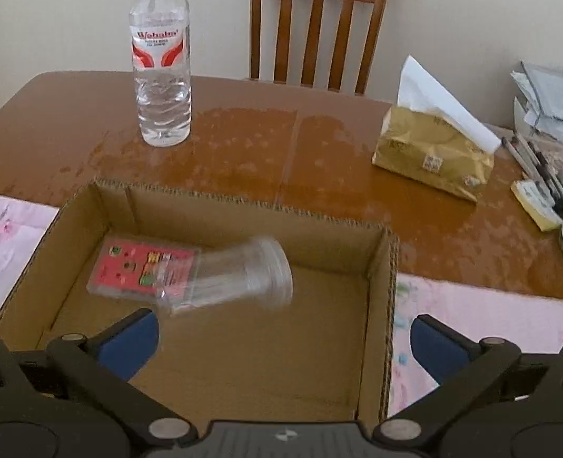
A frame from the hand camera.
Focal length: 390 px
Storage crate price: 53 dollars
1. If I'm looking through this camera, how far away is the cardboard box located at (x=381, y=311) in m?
The scene depth at the cardboard box located at (x=381, y=311) is 0.253 m.
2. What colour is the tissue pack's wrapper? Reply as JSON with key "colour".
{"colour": "gold"}
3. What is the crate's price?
53 dollars
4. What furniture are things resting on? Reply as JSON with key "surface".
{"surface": "table"}
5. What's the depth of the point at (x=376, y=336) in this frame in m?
The point at (x=376, y=336) has a depth from the camera of 0.248 m.
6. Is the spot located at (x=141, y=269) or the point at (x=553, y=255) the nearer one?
The nearer to the camera, of the spot located at (x=141, y=269) and the point at (x=553, y=255), is the spot located at (x=141, y=269).
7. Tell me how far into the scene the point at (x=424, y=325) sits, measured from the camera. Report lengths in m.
The z-distance from the camera to the point at (x=424, y=325) is 0.117 m.
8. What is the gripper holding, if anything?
nothing
